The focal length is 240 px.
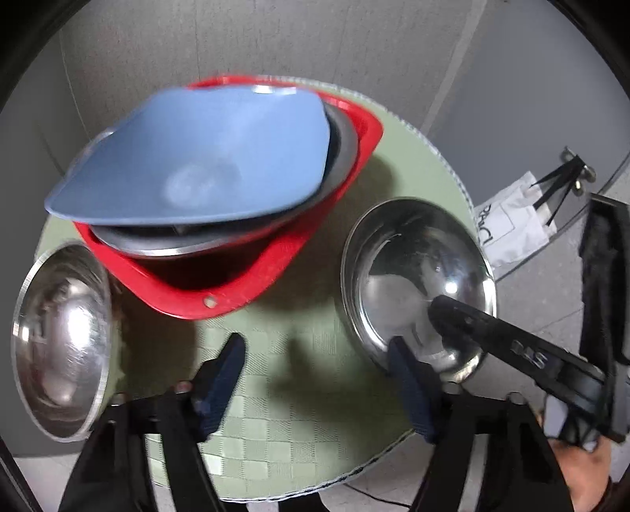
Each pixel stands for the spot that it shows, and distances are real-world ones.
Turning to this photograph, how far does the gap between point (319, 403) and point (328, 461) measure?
0.160 feet

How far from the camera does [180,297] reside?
116mm

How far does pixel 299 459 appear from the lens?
13.9cm

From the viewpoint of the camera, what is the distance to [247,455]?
135mm

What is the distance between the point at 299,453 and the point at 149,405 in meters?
0.122

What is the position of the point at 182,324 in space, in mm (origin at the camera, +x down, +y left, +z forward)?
(40, 106, 169)

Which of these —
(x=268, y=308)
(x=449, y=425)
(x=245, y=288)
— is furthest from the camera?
(x=268, y=308)

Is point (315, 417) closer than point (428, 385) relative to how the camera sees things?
No

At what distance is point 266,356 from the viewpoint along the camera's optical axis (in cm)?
17.0

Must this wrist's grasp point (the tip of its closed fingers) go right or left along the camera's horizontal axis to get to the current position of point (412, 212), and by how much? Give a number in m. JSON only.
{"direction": "right", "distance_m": 0.080}

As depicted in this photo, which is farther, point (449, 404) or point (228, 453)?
point (228, 453)

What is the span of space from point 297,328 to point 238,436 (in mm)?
95

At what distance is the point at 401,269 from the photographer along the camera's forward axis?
0.201 m

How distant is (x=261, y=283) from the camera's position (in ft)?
0.415

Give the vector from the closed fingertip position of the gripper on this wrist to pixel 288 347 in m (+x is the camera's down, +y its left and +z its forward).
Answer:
(0.020, 0.021, 0.044)

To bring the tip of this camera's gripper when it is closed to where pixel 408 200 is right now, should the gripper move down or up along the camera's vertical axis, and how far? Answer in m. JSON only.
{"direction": "up", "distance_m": 0.094}

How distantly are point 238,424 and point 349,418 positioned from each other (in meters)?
0.082

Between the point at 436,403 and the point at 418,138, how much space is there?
394 mm

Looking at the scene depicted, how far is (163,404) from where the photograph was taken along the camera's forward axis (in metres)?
0.063

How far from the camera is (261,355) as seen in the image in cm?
16.9

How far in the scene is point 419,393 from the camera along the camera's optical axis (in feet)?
0.254

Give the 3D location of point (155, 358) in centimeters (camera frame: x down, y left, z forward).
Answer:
(6.8, 12.8, 15.5)

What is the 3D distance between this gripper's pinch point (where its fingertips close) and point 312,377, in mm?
57

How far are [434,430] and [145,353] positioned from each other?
0.656 feet

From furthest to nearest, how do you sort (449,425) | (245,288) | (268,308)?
1. (268,308)
2. (245,288)
3. (449,425)

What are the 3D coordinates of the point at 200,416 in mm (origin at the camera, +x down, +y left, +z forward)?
(49, 40, 67)

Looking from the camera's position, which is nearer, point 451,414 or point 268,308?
point 451,414
